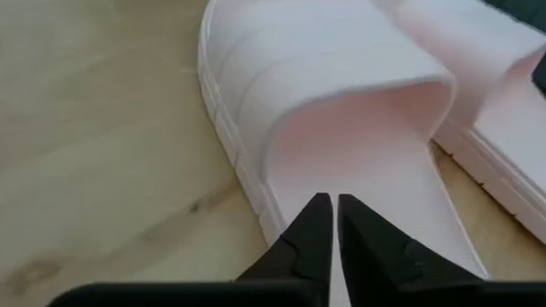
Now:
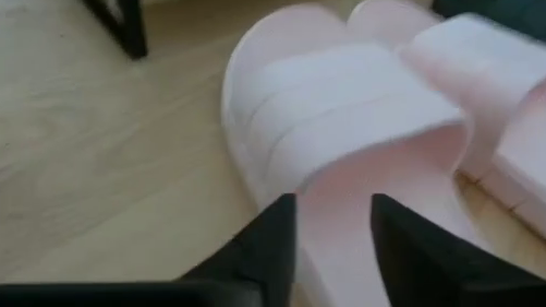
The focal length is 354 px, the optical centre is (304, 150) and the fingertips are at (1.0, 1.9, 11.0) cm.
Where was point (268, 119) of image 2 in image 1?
[247, 54]
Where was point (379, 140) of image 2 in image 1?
[360, 85]
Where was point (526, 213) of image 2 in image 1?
[495, 190]
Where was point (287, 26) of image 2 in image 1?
out of view
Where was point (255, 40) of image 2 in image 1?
out of view
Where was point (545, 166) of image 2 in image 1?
[517, 145]
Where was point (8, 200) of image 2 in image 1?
out of view
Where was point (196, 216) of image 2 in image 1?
[163, 156]
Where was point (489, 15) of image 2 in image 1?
out of view
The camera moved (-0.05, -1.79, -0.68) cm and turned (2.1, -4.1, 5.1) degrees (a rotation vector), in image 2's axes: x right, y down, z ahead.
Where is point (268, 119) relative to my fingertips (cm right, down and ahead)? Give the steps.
Match in image 1: (247, 54)
Lens distortion: small
With the camera's turn undone = (247, 54) rotated by (-2.1, 4.1, -5.1) degrees = (266, 73)
Parallax in y = 73 − 119 = -46 px
Pixels from centre = 73 − 150 = -77 px
Depth = (focal length × move down − pixels from centre × move ahead) / parallax = (354 × (-1.79) − (-77) × (-0.68)) / (-46) = (-633.66 − 52.36) / (-46) = -686.02 / (-46) = 14.9 cm
Right of the camera = (x − centre x) × depth / focal length = (268 − 304) × 14.9 / 354 = -1.5 cm
Down from the camera = (y − centre y) × depth / focal length = (119 − 150) × 14.9 / 354 = -1.3 cm
Offset = (right, down, depth) − fingertips = (-1.5, -1.3, 14.9) − (1.0, 1.9, 11.0) = (-2.5, -3.2, 3.9) cm
Between the fingers? no
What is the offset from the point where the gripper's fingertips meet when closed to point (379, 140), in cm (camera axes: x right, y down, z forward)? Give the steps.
Match in image 1: (360, 85)
Lens distortion: small
With the camera's turn undone = (360, 85) rotated by (-2.1, 4.1, -5.1) degrees = (380, 92)
Parallax in y = 92 − 140 = -48 px
Pixels from centre = 92 − 150 = -58 px
Depth = (focal length × move down − pixels from centre × move ahead) / parallax = (354 × (-1.79) − (-58) × (-0.68)) / (-48) = (-633.66 − 39.44) / (-48) = -673.1 / (-48) = 14.0 cm
Right of the camera = (x − centre x) × depth / focal length = (379 − 304) × 14.0 / 354 = 3.0 cm
Down from the camera = (y − centre y) × depth / focal length = (140 − 150) × 14.0 / 354 = -0.4 cm
Offset = (right, down, depth) − fingertips = (3.0, -0.4, 14.0) − (1.0, 1.9, 11.0) = (2.0, -2.3, 3.0) cm
Between the fingers? no
